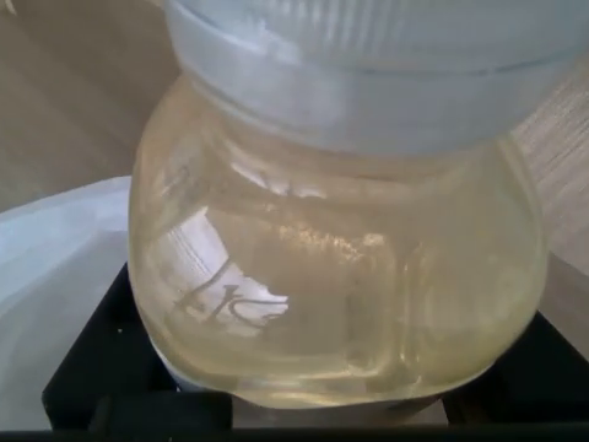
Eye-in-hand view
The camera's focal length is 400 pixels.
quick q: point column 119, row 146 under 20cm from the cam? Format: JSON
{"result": false}
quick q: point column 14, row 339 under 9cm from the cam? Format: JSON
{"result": false}
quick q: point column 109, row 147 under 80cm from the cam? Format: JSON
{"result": true}
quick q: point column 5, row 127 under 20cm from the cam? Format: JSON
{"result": false}
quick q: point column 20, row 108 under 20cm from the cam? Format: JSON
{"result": false}
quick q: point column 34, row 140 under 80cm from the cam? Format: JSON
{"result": true}
